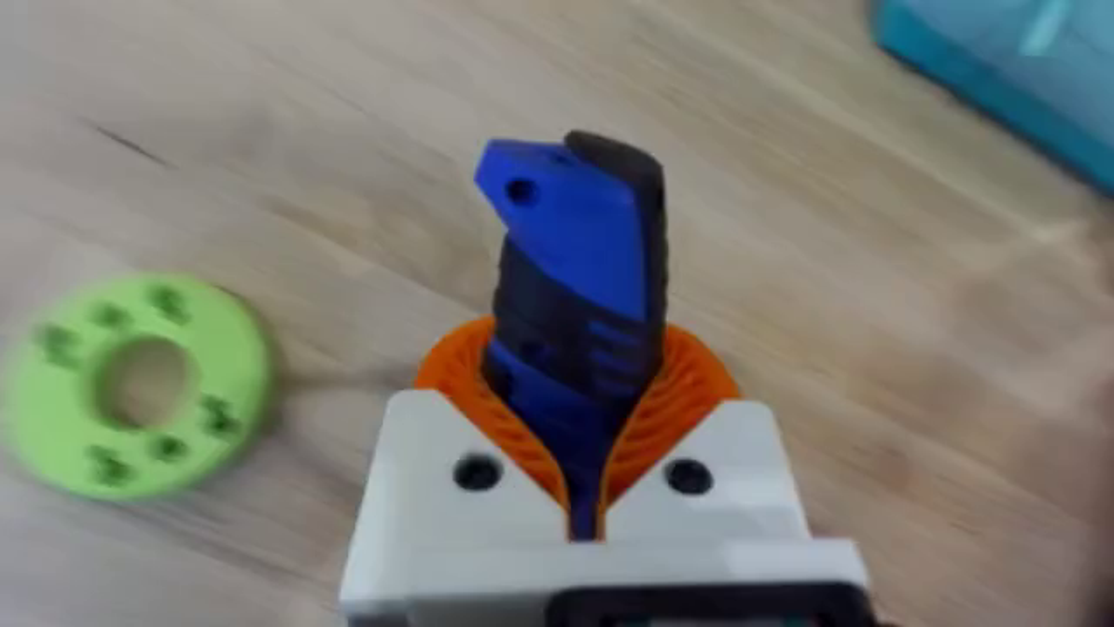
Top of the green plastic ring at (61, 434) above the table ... 2.3 cm
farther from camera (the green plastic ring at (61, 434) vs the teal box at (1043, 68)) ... the teal box
